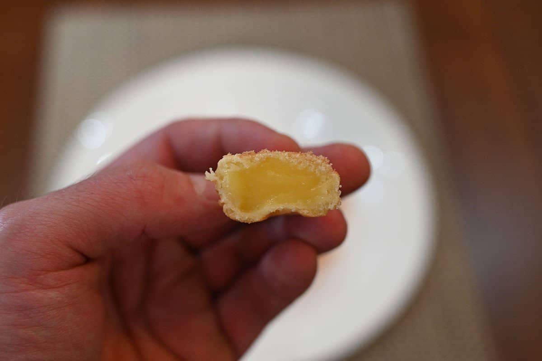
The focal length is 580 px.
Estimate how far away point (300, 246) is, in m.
0.217
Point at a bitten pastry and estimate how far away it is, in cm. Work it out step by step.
Location: (274, 185)
Endpoints: (205, 176), (339, 185)
Span in the image = sqrt((339 - 205)^2 + (185 - 176)^2) = 134 px
Real span: about 4.0 cm
Depth = focal length * real span / span in the image = 580 * 4.0 / 134 = 17.3 cm
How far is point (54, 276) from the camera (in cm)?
17.0
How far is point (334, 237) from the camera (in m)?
0.211
